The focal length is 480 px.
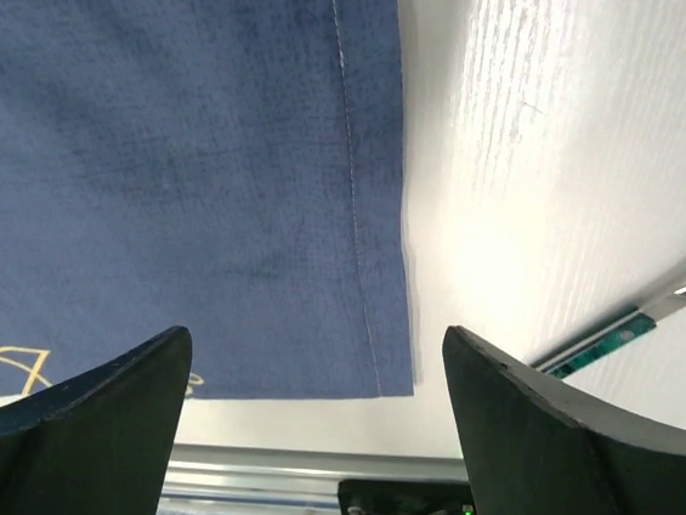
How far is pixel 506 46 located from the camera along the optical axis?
153 mm

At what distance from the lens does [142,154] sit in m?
0.185

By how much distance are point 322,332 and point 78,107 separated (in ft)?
0.489

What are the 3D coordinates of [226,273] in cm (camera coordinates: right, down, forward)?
(-5.6, 0.8, 22.6)

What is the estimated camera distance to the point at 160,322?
0.257m

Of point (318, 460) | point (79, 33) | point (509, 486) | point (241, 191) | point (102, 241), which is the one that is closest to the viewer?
point (509, 486)

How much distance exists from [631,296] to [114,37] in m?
0.237

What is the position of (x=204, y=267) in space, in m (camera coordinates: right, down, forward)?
(-0.066, 0.005, 0.224)

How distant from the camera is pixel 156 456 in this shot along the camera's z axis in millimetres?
114

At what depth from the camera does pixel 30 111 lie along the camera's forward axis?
17.5 cm

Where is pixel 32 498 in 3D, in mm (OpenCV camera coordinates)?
(-44, 34, 65)

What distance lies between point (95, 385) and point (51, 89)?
130 millimetres

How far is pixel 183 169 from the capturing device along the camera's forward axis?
188 mm

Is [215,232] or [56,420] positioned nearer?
[56,420]

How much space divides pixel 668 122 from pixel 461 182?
71mm

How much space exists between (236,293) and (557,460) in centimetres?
18.0

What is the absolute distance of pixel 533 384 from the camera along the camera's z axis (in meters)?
0.096

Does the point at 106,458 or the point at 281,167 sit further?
the point at 281,167

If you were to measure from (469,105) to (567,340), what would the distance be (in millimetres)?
143

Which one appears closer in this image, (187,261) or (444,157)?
(444,157)

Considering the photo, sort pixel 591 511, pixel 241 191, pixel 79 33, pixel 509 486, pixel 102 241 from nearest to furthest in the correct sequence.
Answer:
pixel 591 511 → pixel 509 486 → pixel 79 33 → pixel 241 191 → pixel 102 241

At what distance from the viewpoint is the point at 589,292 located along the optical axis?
22.2 cm

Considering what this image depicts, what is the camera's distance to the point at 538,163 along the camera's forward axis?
18.0cm
